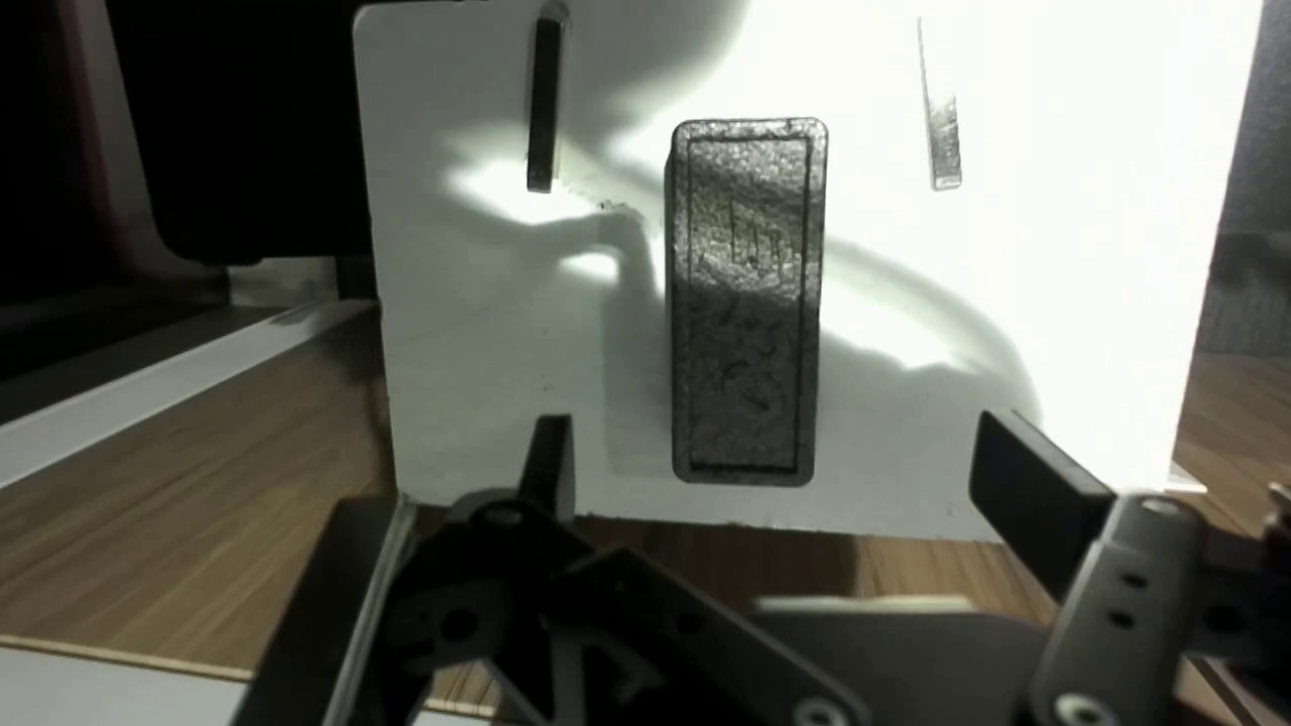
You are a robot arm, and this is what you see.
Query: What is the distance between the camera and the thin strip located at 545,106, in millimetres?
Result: 279 mm
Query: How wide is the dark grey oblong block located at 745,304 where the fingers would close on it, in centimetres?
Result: 5.4 cm
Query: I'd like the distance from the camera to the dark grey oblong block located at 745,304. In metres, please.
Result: 0.264 m
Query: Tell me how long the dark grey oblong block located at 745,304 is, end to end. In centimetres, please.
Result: 13.2 cm
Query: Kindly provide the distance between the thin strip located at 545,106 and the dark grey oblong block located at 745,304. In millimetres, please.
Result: 107 mm
